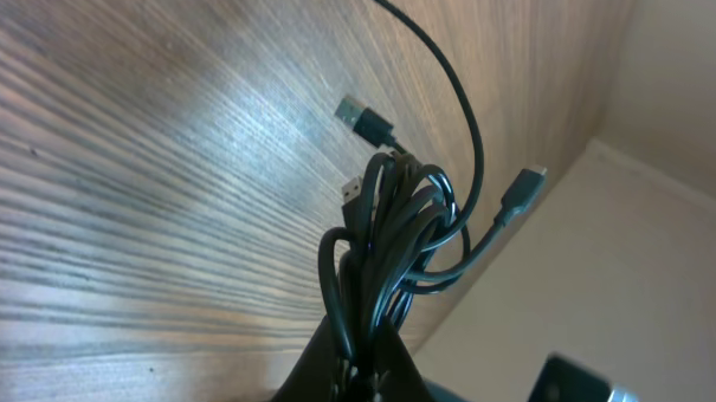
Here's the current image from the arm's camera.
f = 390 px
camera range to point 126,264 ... 21.2 cm
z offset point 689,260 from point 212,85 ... 59.2 cm
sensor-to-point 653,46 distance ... 59.3 cm
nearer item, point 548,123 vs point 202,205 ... point 202,205
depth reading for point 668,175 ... 83.5 cm
